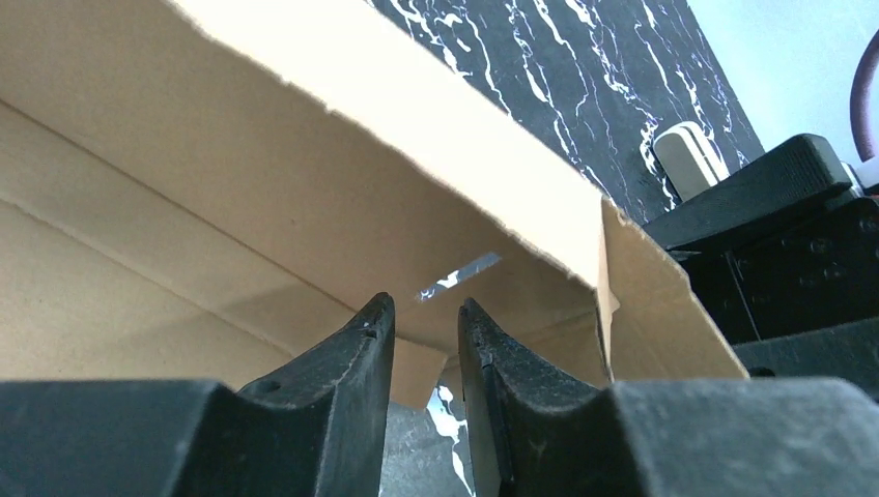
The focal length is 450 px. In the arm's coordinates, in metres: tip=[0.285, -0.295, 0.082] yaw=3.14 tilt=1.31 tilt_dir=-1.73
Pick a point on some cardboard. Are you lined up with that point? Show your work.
Cardboard: at (282, 173)
Where the gripper would land if lowered straight down: (352, 339)
Offset right in the picture ≈ -0.052 m
Offset up in the picture ≈ 0.031 m
Picture right, in the arm's axes = (cos(yaw), sin(yaw)) = (cos(3.14), sin(3.14)) = (-1.000, 0.002)
Picture up, in the arm's axes = (-sin(yaw), cos(yaw)) = (-0.002, -1.000)
Move = offset right × picture right + offset up × picture up = -0.052 × (-1.000, 0.002) + 0.031 × (-0.002, -1.000) = (0.052, -0.031) m
New position = tip + move = (0.285, -0.295) + (0.052, -0.031) = (0.337, -0.326) m
Length of the move = √(0.052² + (-0.031)²) = 0.061 m
Lined up (within 0.02 m)? 0.061 ≥ 0.02, so no
